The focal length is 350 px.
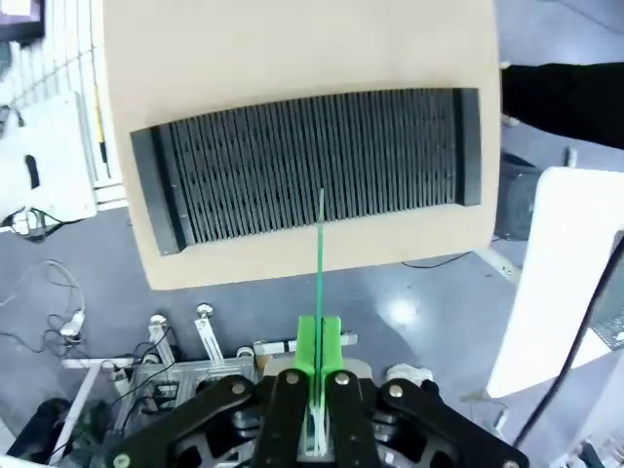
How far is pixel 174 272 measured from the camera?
1.725ft

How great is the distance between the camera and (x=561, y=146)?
147.2 centimetres

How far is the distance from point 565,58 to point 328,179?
5.689ft

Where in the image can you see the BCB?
[319,253]

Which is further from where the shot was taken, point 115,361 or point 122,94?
point 115,361

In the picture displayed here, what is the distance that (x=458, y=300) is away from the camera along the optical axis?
1.750 meters

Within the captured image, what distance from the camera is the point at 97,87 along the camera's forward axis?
511mm

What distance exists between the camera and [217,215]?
19.09 inches

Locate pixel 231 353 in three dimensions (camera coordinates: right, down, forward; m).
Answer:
(-0.403, 0.556, 1.664)

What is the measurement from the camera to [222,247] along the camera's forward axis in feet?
1.701

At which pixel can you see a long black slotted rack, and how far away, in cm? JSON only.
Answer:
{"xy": [313, 175], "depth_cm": 47.6}

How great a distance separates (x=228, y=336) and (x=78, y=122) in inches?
51.13

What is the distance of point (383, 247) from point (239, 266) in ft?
0.758

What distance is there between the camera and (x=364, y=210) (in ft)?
1.655

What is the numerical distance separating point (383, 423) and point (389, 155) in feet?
1.412

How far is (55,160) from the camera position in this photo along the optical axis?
488mm

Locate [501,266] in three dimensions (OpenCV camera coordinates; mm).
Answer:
(498, 63, 823)

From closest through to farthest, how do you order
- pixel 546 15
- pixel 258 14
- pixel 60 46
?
pixel 258 14, pixel 60 46, pixel 546 15

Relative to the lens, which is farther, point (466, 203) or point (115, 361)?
point (115, 361)
